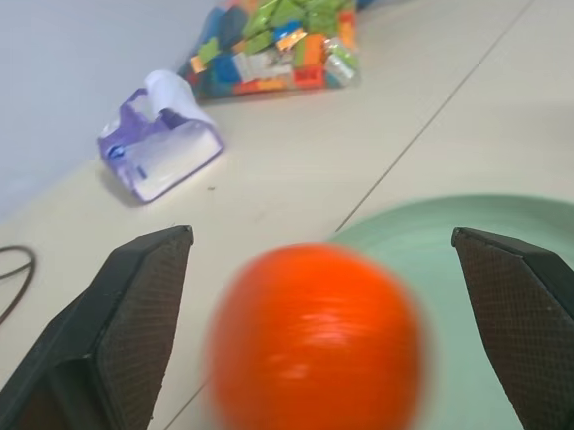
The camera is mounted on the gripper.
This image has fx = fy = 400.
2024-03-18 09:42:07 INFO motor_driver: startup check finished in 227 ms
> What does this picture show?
A blurry, shiny red-orange round object sits between two dark gripper fingers, with a pale green round item and a few other things on a light surface behind it.
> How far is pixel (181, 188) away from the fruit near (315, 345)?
Roughly 11.6 inches.
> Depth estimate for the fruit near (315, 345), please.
About 3.7 inches.
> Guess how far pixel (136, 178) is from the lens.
The depth is 13.6 inches.
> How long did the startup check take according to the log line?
227 ms
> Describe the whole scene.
Two dark gripper fingers reach in from the left and right edges, with a blurry red-orange round object between them. A pale green round item lies on the right of a light-coloured surface. Farther back are a white and purple package and a clear bag of colourful blocks.
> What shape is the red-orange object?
It looks round, like a ball.
